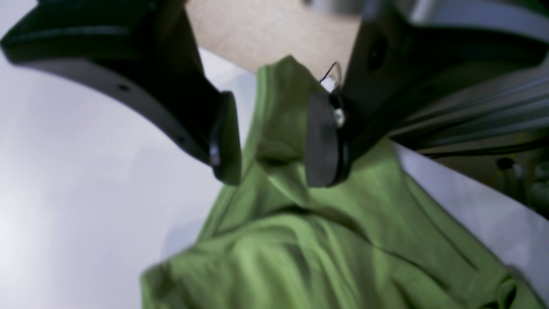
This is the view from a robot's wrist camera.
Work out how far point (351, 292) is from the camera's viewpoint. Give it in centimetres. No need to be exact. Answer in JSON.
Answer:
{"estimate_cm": 16}
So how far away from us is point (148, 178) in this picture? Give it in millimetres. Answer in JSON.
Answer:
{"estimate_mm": 144}
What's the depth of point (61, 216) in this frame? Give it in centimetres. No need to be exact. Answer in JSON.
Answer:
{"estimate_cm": 13}
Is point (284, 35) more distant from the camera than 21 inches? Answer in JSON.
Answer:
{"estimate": true}
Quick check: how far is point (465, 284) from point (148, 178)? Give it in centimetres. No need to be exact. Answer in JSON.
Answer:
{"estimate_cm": 26}
